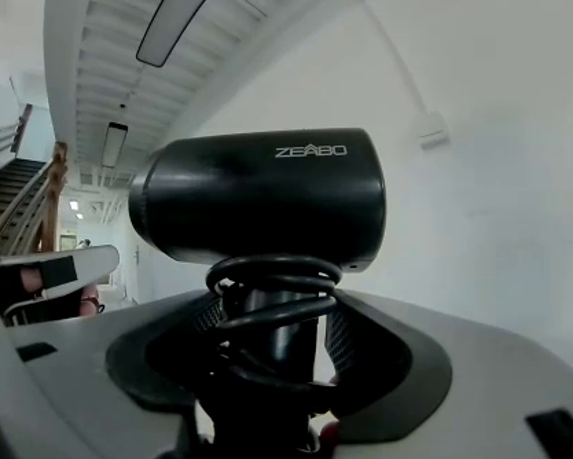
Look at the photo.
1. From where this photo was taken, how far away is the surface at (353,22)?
59.8 cm
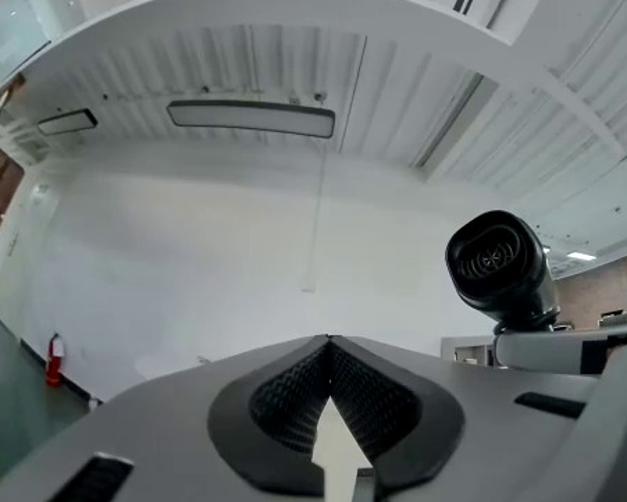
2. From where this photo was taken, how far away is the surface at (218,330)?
131.0 cm
